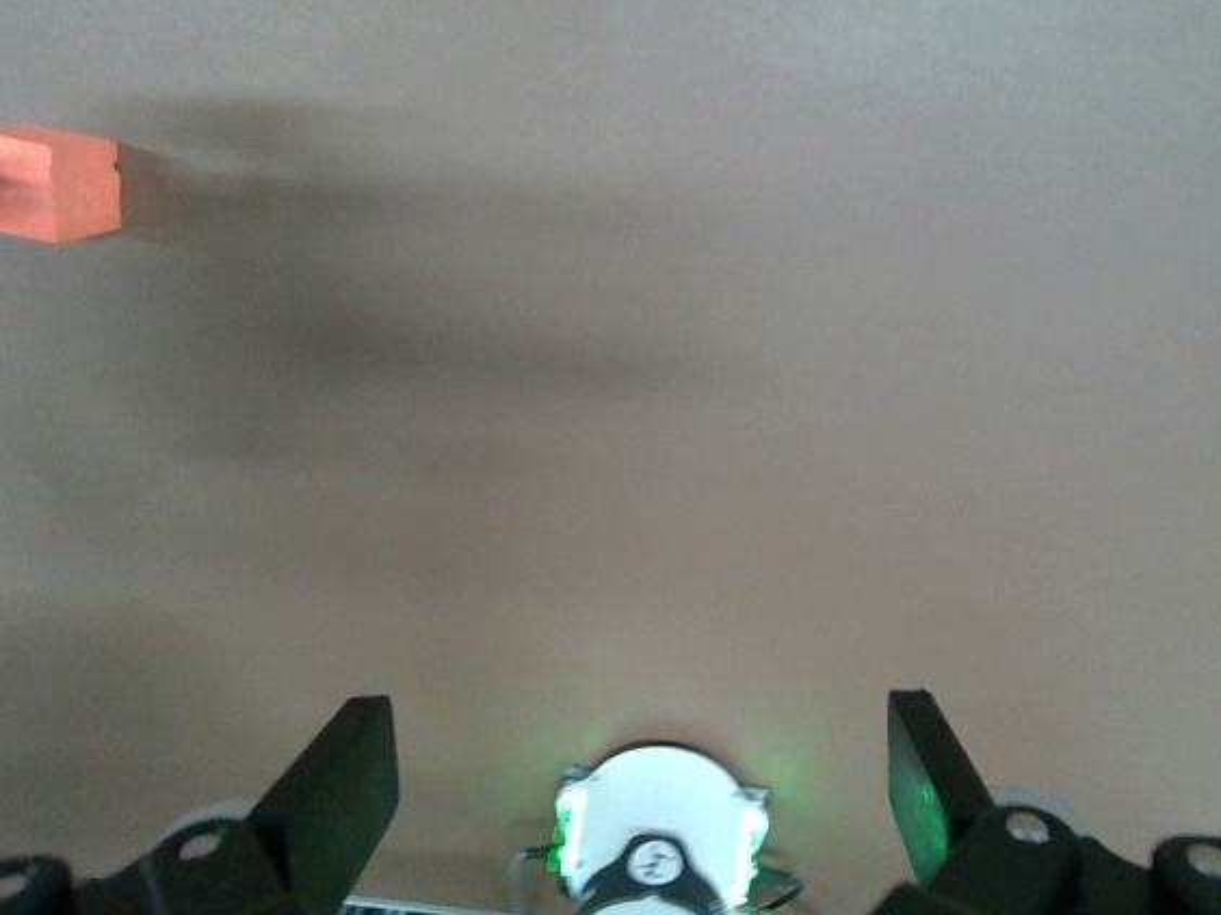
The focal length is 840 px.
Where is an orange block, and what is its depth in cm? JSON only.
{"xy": [59, 180], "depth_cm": 55.4}
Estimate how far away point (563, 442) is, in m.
0.656
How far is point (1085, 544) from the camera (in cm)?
65.6
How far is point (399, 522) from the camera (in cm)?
69.2
